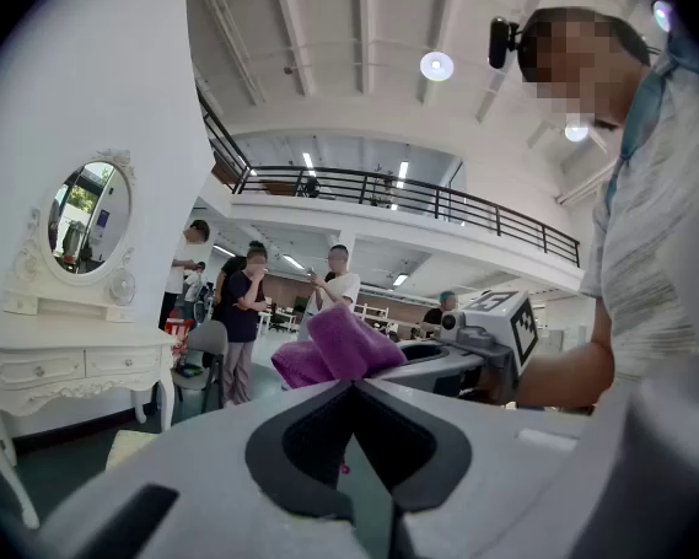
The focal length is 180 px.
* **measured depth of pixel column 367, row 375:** 0.12 metres
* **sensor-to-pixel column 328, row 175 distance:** 3.42 metres
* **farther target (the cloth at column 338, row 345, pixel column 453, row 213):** pixel column 453, row 213
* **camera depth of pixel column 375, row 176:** 3.24 metres
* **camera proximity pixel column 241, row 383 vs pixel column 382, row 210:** pixel column 241, row 383
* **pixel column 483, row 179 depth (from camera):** 3.09 metres
